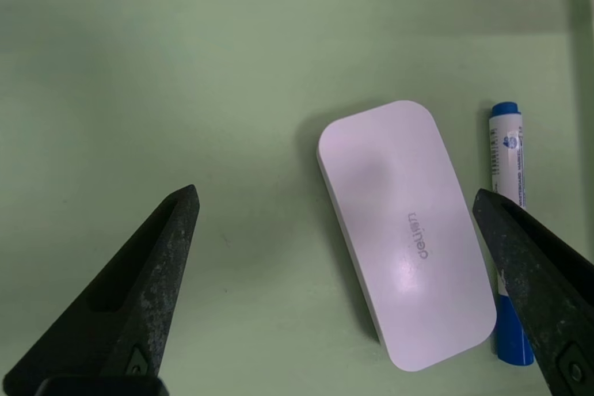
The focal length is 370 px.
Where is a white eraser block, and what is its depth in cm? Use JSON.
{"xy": [404, 230], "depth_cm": 17.6}
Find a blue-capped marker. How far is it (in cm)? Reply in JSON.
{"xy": [505, 173], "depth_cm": 20.2}
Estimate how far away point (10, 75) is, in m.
0.183
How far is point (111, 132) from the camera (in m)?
0.189
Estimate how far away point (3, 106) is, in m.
0.182
